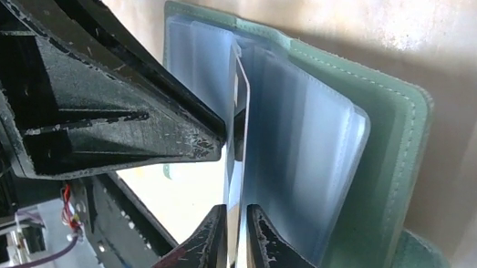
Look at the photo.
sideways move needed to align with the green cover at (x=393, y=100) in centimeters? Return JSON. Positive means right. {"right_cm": 4.4}
